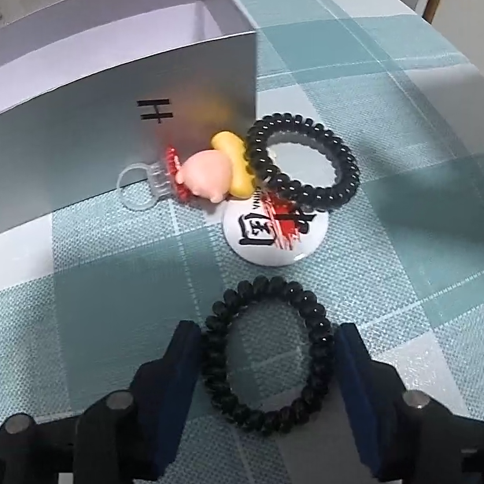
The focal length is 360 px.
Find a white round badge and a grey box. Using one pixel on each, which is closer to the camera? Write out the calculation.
White round badge: at (267, 231), depth ≈ 13.8 cm
Grey box: at (26, 124), depth ≈ 10.2 cm
Compare the depths: 10.2 < 13.8
Closer: grey box
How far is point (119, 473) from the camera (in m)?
0.06
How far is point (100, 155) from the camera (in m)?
0.13
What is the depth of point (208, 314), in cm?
12.9
